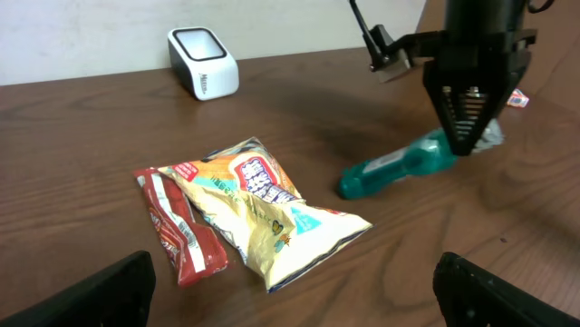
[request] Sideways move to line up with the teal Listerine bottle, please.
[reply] right by 13.5 centimeters
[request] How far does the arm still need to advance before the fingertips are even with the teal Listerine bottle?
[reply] 19.7 centimeters
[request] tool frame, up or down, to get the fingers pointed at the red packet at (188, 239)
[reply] down
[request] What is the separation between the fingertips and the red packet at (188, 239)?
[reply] 19.6 centimeters
